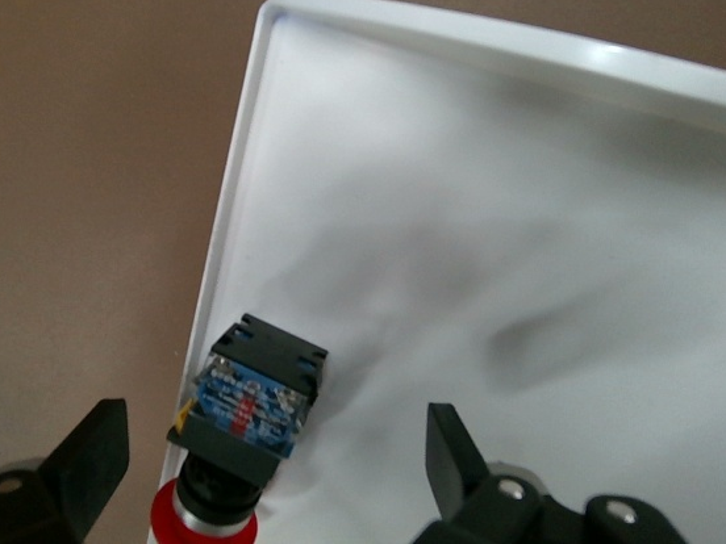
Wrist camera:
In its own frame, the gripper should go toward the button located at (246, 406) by 1.0 cm to the left and 0.6 cm up.
